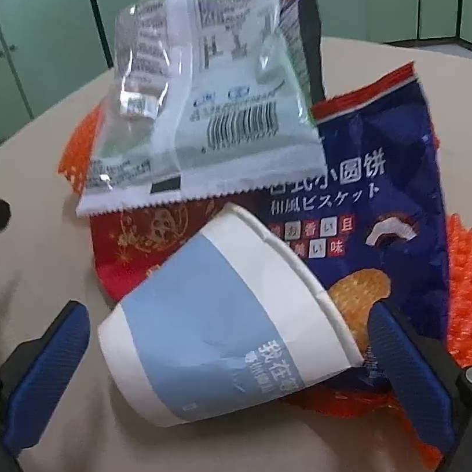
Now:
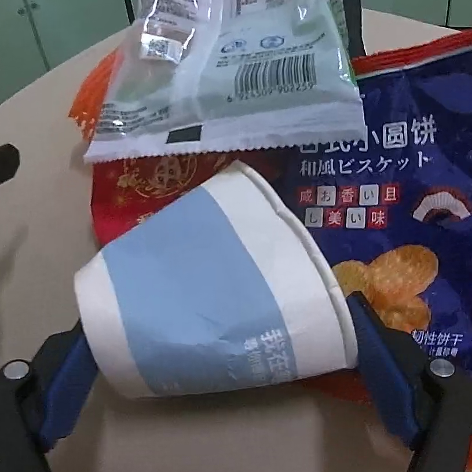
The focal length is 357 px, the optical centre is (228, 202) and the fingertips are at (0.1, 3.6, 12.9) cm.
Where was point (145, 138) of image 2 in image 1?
[130, 190]
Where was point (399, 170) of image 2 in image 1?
[354, 202]
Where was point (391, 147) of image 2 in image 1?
[347, 182]
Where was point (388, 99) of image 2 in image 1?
[344, 137]
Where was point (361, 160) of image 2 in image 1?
[321, 196]
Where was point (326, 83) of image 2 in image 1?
[288, 128]
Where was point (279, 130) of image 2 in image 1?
[250, 174]
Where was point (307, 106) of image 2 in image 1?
[272, 150]
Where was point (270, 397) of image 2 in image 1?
[265, 417]
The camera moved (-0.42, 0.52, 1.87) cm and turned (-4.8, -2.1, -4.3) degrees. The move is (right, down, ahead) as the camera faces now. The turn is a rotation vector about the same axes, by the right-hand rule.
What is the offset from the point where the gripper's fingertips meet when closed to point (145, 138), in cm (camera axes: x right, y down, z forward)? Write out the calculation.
Same point in image 1: (130, 190)
Lens distortion: too large to triangulate
Depth ≈ 15.7 cm
Right of the camera ≈ -3.8 cm
Down from the camera ≈ -2.9 cm
From the fingertips = (right, down, depth) − fingertips = (-3.8, -2.9, 15.7) − (0.1, 3.6, 12.9) = (-3.9, -6.5, 2.8) cm
Is that point where the fingertips would close? no
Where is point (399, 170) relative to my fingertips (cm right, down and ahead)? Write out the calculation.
Same point in image 1: (354, 202)
Lens distortion: too large to triangulate
Depth ≈ 11.7 cm
Right of the camera ≈ 6.1 cm
Down from the camera ≈ -1.1 cm
From the fingertips = (right, down, depth) − fingertips = (6.1, -1.1, 11.7) − (0.1, 3.6, 12.9) = (6.0, -4.7, -1.2) cm
Is that point where the fingertips would close? no
